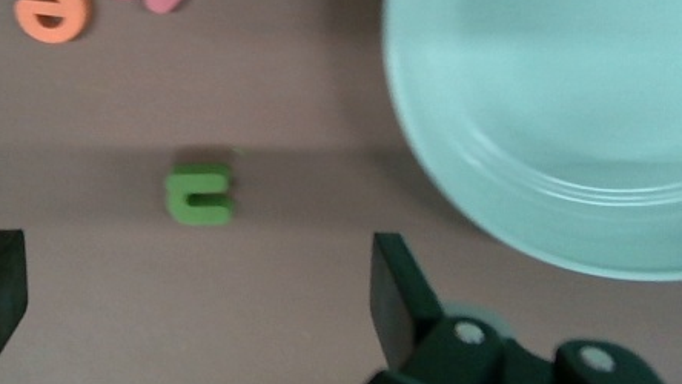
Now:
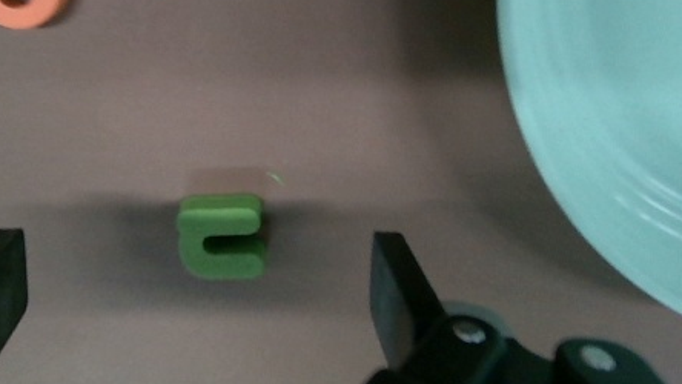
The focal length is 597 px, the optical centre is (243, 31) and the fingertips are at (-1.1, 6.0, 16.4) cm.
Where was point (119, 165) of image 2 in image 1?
[123, 140]
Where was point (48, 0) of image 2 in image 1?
[74, 23]
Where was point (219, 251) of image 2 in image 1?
[197, 204]
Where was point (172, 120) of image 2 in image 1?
[163, 108]
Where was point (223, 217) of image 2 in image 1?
[199, 180]
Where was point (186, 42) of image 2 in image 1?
[174, 53]
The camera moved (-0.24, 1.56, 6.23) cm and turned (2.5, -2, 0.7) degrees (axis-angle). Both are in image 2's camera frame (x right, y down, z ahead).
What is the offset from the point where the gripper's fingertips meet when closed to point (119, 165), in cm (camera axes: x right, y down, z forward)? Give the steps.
Match in image 1: (123, 140)
Lens distortion: small
Without the rotation = (123, 140) rotated by (-2.5, 2, -0.7) degrees = (145, 168)
Disparity in x = 145 − 119 = 26 px
Pixels from centre = 145 − 243 = -98 px
Depth = (focal length × move right − pixels from centre × move ahead) / disparity = (597 × (-0.24) − (-98) × 6.23) / 26 = (-143.28 − (-610.54)) / 26 = 467.26 / 26 = 18.0 cm
Right of the camera = (x − centre x) × depth / focal length = (119 − 243) × 18.0 / 597 = -3.7 cm
Down from the camera = (y − centre y) × depth / focal length = (165 − 31) × 18.0 / 597 = 4.0 cm
From the fingertips = (right, down, depth) − fingertips = (-3.7, 4.0, 18.0) − (-1.1, 6.0, 16.4) = (-2.6, -2.0, 1.6) cm
Is that point where the fingertips would close? no
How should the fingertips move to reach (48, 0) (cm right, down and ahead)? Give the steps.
Match in image 1: (74, 23)
Lens distortion: small
Without the rotation = (74, 23) rotated by (-2.5, 2, -0.7) degrees = (96, 51)
Disparity in y = 51 − 0 = 51 px
Pixels from centre = 51 − 31 = 20 px
Depth = (focal length × move down − pixels from centre × move ahead) / disparity = (597 × 1.56 − 20 × 6.23) / 51 = (931.32 − 124.6) / 51 = 806.72 / 51 = 15.8 cm
Right of the camera = (x − centre x) × depth / focal length = (48 − 243) × 15.8 / 597 = -5.2 cm
Down from the camera = (y − centre y) × depth / focal length = (0 − 31) × 15.8 / 597 = -0.8 cm
From the fingertips = (right, down, depth) − fingertips = (-5.2, -0.8, 15.8) − (-1.1, 6.0, 16.4) = (-4.1, -6.8, -0.6) cm
Is that point where the fingertips would close? no
